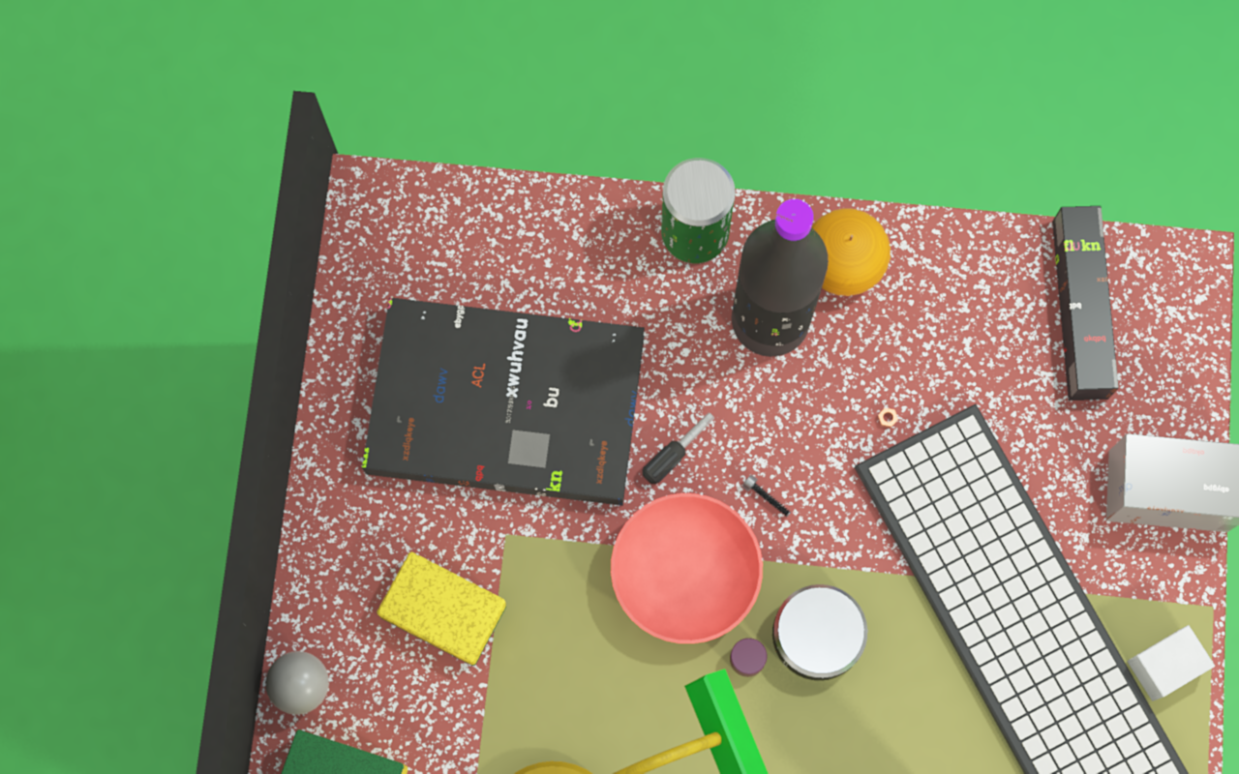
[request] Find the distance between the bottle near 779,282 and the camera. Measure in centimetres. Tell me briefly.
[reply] 177 cm or so.
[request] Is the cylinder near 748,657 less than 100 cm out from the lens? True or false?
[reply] False
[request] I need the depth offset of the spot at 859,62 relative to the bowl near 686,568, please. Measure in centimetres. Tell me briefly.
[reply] Around 91 cm, I think.
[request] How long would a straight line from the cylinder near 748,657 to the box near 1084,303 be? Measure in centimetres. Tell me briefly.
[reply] Just about 46 cm.
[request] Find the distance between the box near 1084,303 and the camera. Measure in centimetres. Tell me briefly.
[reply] Around 194 cm.
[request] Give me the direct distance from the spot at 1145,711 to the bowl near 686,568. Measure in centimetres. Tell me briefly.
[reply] 44 cm or so.
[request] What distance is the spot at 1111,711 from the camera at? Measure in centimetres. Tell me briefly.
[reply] 187 cm, roughly.
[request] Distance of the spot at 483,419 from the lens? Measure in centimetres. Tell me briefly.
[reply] About 193 cm.
